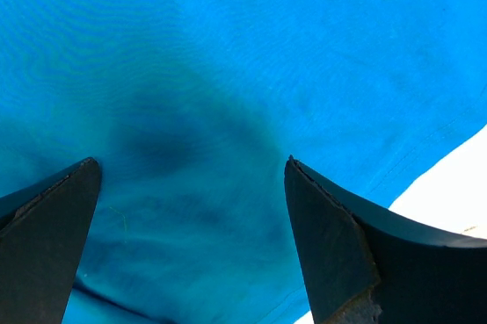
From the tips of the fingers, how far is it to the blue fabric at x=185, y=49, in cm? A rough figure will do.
5
